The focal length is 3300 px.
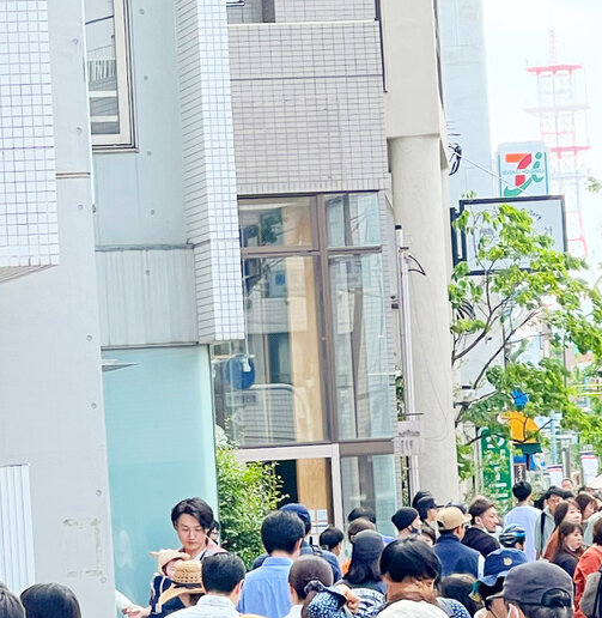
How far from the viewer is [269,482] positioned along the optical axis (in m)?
40.9

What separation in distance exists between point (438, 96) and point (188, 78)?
2760 centimetres

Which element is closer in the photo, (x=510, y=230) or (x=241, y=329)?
(x=241, y=329)

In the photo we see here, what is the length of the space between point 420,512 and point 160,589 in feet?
42.5

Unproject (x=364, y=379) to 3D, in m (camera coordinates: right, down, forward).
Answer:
(0.84, 0.92, 43.51)

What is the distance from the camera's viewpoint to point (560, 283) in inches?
2420

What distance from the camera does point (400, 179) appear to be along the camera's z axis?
189 feet

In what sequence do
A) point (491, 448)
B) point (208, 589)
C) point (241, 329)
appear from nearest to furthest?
point (208, 589)
point (241, 329)
point (491, 448)

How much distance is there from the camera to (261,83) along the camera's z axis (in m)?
42.1

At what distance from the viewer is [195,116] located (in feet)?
104

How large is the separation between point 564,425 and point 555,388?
8.60 m

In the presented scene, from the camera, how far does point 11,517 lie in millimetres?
23584

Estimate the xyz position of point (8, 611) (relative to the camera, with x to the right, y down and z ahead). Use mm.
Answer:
(-1072, 1110, 12122)

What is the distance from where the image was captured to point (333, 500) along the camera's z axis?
43.1 metres

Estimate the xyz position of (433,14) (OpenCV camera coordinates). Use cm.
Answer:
(236, -522, 5877)

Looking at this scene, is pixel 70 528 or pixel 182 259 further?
pixel 182 259

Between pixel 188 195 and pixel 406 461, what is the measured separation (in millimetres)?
24086

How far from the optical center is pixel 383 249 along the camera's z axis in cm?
4513

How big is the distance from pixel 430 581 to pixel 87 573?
1217 cm

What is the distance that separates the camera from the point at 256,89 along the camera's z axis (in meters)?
42.0

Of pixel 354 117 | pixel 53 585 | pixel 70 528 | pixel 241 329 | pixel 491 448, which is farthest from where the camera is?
pixel 491 448

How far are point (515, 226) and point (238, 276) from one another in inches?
1195

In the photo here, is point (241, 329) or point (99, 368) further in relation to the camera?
point (241, 329)
